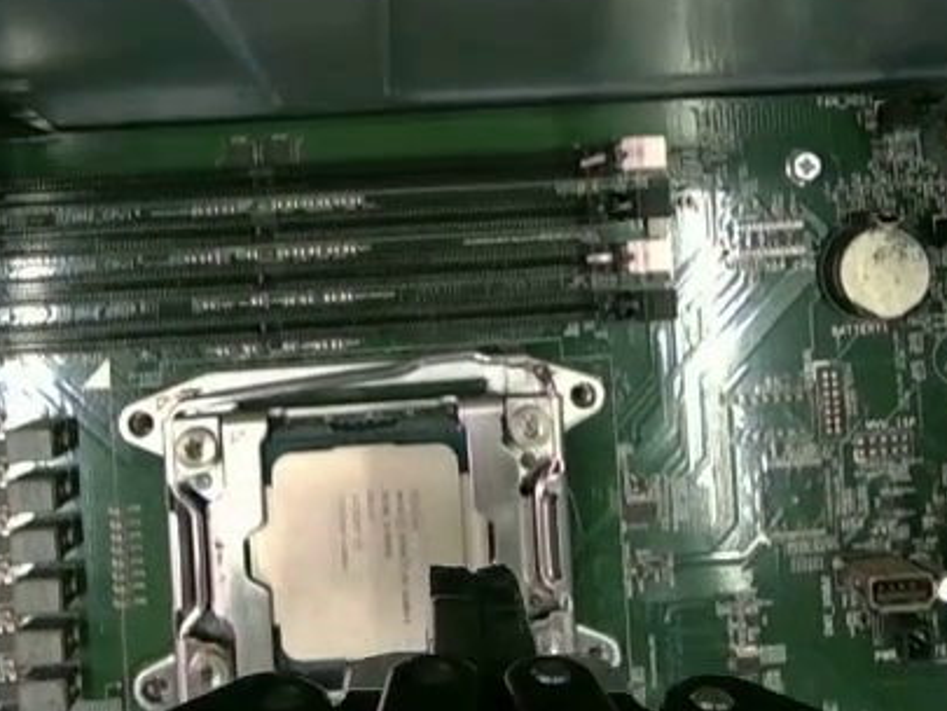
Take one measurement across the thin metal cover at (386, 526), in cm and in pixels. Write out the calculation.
Actual size ≈ 8.3 cm
Edges: (169, 542), (566, 513)
Size in the image = √((566 − 169)² + (542 − 513)²) = 398 px
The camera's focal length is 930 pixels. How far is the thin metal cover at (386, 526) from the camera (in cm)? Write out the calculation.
Depth = focal length × actual size ÷ size in the image = 930 × 8.3 ÷ 398 = 19.4 cm
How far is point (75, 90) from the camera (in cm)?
17.7
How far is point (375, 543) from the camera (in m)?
0.19
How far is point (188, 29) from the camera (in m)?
0.14
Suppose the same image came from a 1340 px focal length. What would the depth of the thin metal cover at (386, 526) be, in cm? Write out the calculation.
Depth = focal length × actual size ÷ size in the image = 1340 × 8.3 ÷ 398 = 27.9 cm
